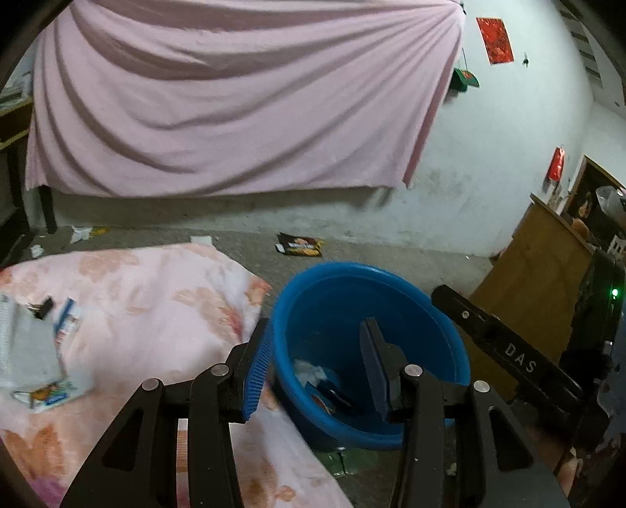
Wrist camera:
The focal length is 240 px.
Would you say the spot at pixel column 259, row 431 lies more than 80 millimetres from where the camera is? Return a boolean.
True
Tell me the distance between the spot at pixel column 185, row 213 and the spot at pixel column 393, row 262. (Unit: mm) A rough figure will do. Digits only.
1113
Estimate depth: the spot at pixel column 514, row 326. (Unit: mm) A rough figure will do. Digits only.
501
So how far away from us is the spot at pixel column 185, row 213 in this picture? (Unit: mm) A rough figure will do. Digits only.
960
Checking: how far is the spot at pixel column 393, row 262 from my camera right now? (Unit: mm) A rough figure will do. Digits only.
1313
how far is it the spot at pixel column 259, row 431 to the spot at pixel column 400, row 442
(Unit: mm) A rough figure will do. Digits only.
138
